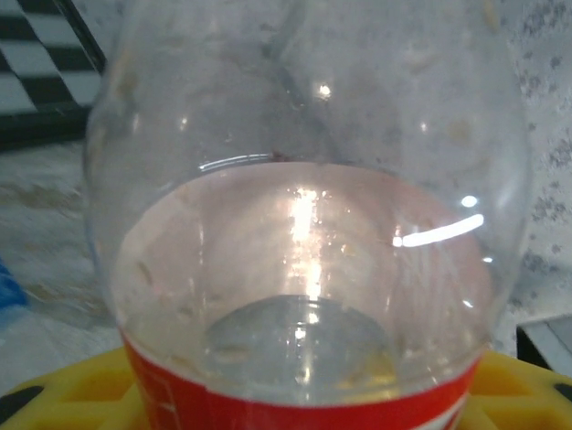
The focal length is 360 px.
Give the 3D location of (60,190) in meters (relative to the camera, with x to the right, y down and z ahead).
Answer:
(-0.229, -0.025, 0.363)

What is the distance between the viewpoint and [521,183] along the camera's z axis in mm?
525

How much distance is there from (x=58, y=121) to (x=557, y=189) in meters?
0.636

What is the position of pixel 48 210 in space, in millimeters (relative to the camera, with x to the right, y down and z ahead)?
(-231, -4, 348)

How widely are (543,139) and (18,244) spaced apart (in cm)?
64.6

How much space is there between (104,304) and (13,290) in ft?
0.285

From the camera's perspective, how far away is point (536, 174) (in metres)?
0.516

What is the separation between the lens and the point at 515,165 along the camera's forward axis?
0.520m

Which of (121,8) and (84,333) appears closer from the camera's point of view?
(84,333)

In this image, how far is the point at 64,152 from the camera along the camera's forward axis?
1.256 ft

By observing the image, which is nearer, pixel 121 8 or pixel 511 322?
pixel 121 8

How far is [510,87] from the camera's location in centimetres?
50.8

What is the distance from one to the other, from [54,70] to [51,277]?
216 mm

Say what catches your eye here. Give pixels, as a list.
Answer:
- bottle (302, 223)

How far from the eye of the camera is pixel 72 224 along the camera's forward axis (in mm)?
355

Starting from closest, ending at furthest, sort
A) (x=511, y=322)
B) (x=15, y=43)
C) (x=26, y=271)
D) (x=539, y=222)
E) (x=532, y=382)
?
(x=532, y=382), (x=26, y=271), (x=15, y=43), (x=539, y=222), (x=511, y=322)

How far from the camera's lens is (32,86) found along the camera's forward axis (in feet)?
1.157

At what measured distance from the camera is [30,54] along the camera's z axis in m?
0.367
